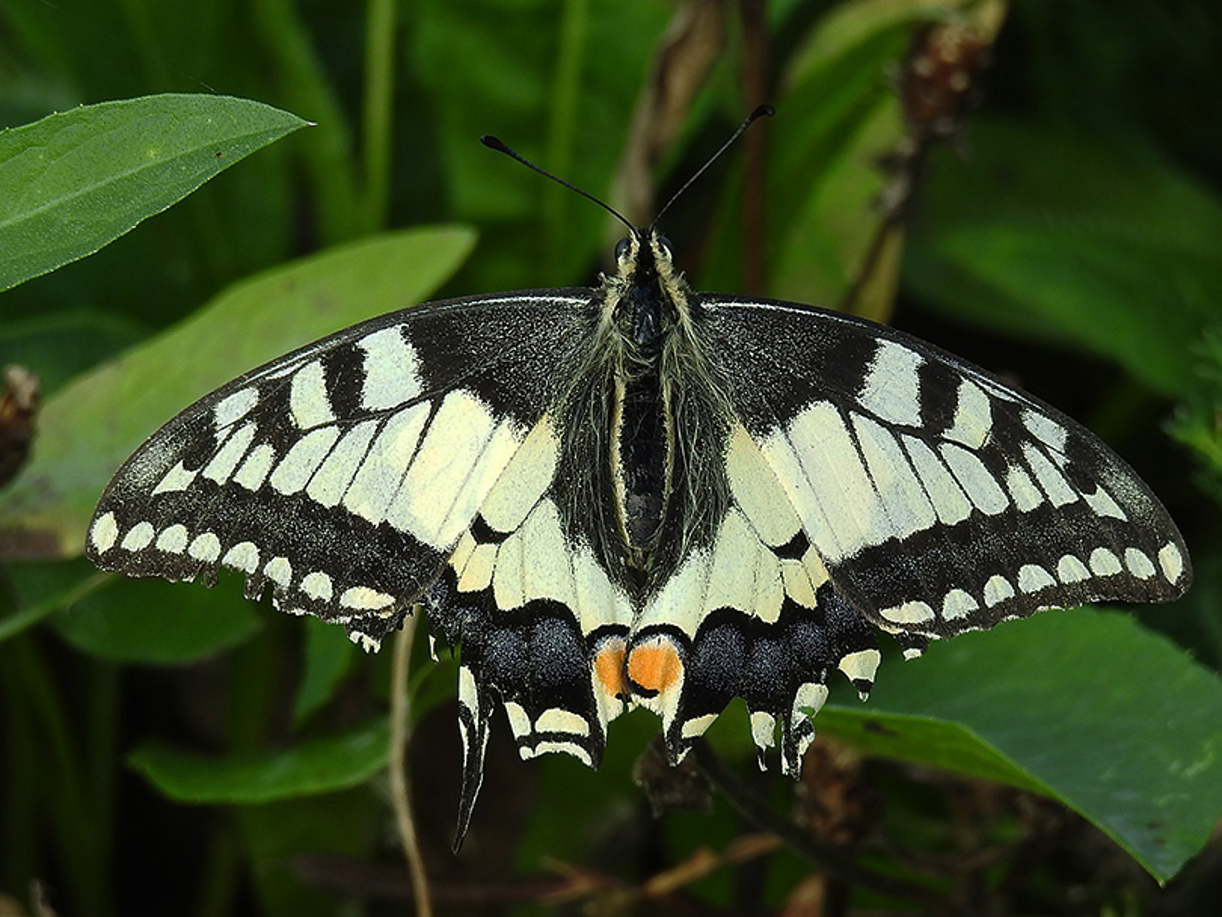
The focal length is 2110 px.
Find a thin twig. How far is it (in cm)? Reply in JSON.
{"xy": [402, 775], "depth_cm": 14.8}
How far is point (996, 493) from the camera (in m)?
0.138
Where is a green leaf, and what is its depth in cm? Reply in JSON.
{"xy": [198, 371], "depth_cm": 16.5}
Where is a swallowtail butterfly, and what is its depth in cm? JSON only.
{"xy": [638, 502], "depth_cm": 14.4}
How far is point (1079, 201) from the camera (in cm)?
20.6
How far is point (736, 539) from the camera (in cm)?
14.4
